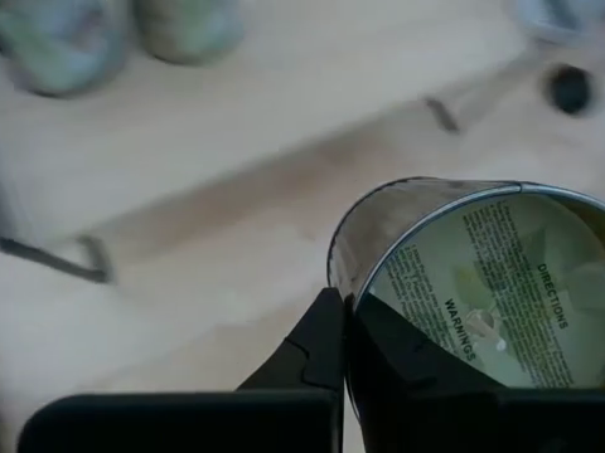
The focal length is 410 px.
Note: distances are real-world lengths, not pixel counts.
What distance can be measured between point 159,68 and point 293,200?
0.193 meters

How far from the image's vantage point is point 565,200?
0.108 metres

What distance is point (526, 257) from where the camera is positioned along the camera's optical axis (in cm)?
11.5

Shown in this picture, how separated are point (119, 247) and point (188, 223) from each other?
2.69 inches

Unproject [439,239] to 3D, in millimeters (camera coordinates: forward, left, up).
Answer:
(116, -39, -4)

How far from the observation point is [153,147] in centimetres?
26.5

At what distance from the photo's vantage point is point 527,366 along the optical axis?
0.116 meters

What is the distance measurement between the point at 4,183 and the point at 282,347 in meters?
0.250

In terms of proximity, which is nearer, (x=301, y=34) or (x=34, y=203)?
(x=34, y=203)

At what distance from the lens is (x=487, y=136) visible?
49.4 centimetres

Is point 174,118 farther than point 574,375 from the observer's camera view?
Yes

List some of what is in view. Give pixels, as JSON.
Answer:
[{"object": "glass jar", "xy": [511, 283]}]

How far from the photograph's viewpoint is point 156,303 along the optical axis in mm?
381

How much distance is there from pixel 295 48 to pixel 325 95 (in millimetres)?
43

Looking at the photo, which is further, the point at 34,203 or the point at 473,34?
the point at 473,34

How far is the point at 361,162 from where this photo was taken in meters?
0.455

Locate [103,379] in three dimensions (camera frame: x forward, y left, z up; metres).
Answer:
(0.358, 0.177, -0.136)

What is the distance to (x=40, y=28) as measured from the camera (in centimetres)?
20.9
